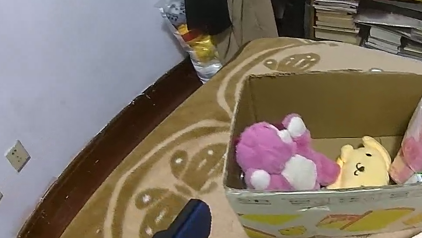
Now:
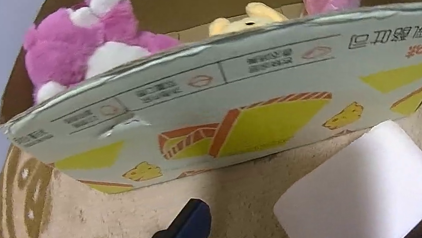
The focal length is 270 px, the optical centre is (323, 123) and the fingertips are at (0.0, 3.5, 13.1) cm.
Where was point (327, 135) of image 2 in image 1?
[402, 227]
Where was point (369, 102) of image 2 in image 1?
out of view
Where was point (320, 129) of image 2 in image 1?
[400, 224]
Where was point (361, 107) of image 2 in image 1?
out of view
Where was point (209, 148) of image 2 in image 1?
[343, 226]
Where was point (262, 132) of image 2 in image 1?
[373, 222]
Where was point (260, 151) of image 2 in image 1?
[364, 231]
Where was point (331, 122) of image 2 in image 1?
[407, 221]
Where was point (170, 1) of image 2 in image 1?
[311, 119]
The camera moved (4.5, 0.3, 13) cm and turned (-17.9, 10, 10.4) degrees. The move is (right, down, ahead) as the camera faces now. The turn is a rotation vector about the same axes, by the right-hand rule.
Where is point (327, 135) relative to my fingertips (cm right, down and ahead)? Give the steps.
Same point in image 1: (402, 227)
Lens distortion: too large to triangulate
Depth ≈ 17.2 cm
Right of the camera = (x - centre x) * depth / focal length = (327 - 323) * 17.2 / 270 = 0.3 cm
Down from the camera = (y - centre y) * depth / focal length = (135 - 123) * 17.2 / 270 = 0.8 cm
Offset = (right, down, depth) - fingertips = (0.3, 0.8, 17.2) - (0.0, 3.5, 13.1) = (0.3, -2.7, 4.1) cm
Between the fingers? no
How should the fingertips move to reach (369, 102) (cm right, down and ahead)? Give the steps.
Same point in image 1: out of view, so can't triangulate
Depth ≈ 15.0 cm
Right of the camera = (x - centre x) * depth / focal length = (369 - 323) * 15.0 / 270 = 2.6 cm
Down from the camera = (y - centre y) * depth / focal length = (102 - 123) * 15.0 / 270 = -1.2 cm
Offset = (right, down, depth) - fingertips = (2.6, -1.2, 15.0) - (0.0, 3.5, 13.1) = (2.6, -4.7, 1.9) cm
Between the fingers? no
